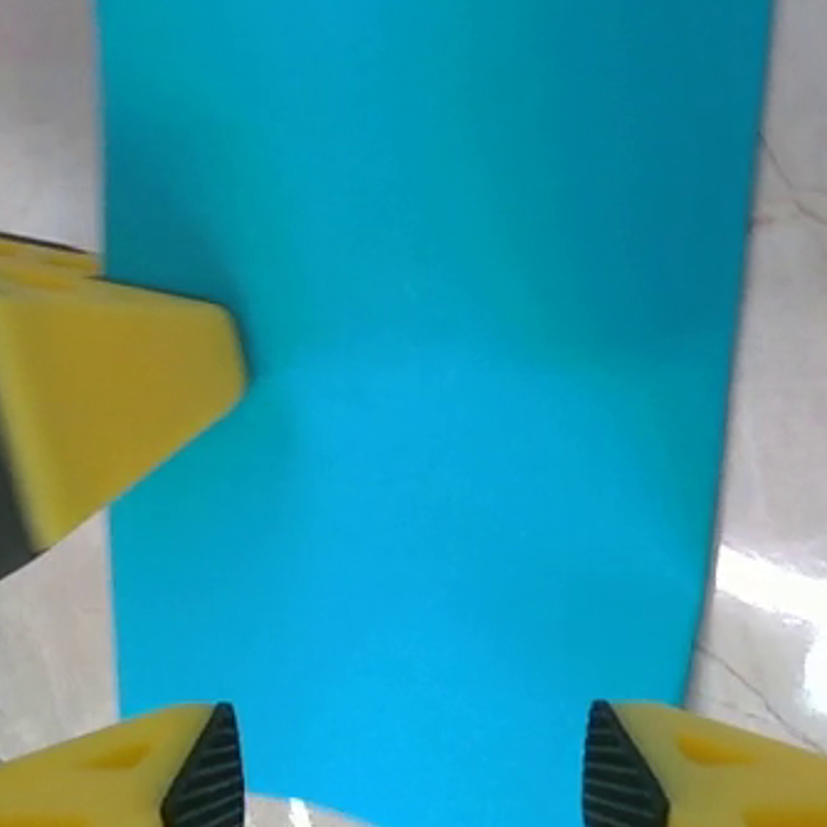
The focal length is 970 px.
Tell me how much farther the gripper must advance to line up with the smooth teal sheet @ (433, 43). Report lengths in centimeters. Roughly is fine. 9 centimeters
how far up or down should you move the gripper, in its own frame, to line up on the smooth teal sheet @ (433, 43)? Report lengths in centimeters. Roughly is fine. 5 centimeters up
